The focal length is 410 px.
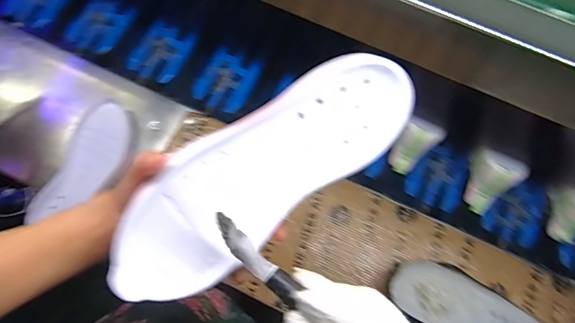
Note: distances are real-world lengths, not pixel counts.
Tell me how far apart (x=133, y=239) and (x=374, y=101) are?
221 mm

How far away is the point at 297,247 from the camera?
0.646 m

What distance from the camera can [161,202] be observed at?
31.4cm

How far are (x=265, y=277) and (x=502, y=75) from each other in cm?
57.3

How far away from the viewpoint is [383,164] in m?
0.706

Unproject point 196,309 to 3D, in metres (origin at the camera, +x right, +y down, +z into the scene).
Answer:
(-0.110, 0.180, 0.496)

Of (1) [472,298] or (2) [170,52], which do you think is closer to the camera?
(1) [472,298]

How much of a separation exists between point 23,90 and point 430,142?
0.716 m

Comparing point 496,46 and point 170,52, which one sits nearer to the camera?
point 496,46

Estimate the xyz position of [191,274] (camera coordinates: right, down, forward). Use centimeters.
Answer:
(-7.5, 8.8, 31.8)

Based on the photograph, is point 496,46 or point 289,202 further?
point 496,46

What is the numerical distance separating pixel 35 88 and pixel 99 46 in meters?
0.136

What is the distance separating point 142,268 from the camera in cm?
30.7

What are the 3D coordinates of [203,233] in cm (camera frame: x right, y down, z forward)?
(-6.8, 5.7, 32.6)

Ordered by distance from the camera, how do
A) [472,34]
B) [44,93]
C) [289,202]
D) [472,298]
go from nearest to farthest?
[289,202], [472,298], [472,34], [44,93]

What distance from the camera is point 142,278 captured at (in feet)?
1.003

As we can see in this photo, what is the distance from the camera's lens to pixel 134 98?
72.5 cm

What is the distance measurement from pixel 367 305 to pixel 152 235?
0.167m

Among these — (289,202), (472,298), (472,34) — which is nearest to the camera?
(289,202)

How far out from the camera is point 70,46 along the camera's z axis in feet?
2.500

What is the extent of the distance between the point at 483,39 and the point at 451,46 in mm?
50

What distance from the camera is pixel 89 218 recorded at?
352mm

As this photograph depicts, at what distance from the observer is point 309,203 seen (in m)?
0.662
